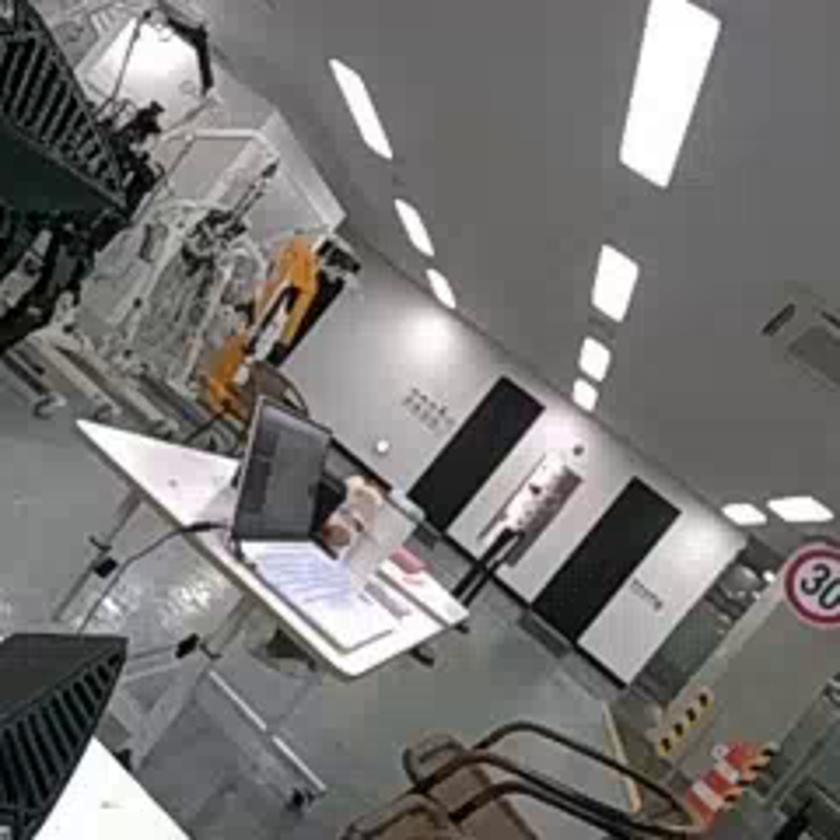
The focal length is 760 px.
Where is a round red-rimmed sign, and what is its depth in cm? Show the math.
Location: (827, 586)
Edges: (826, 547), (826, 628)
Apparent size = 628 - 547 = 81 px
True size: about 45.8 cm
Depth = focal length * true size / apparent size = 760 * 45.8 / 81 = 429.7 cm
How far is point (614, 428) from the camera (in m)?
8.670
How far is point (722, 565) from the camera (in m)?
8.826
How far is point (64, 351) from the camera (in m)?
4.520
